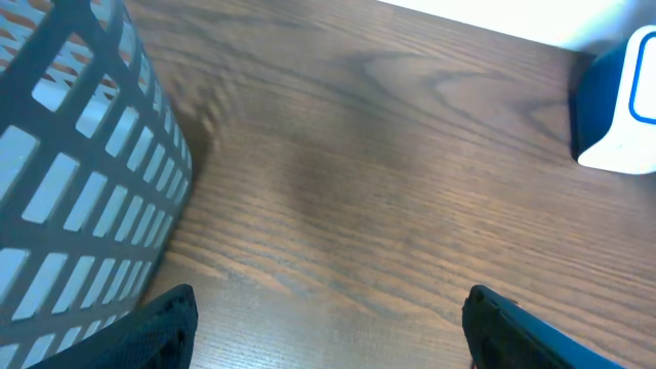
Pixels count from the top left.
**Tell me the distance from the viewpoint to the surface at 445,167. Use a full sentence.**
From the lens, the surface at 445,167 is about 34.8 cm away.

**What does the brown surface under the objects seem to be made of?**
It seems to be made of wood, or something with a wood-grain finish.

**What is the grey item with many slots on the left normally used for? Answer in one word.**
Storage

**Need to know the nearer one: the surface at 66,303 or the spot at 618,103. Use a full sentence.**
Weighing the surface at 66,303 against the spot at 618,103 for camera distance, the nearer is the surface at 66,303.

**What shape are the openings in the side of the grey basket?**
They are slanted, four-sided slots with slightly rounded corners.

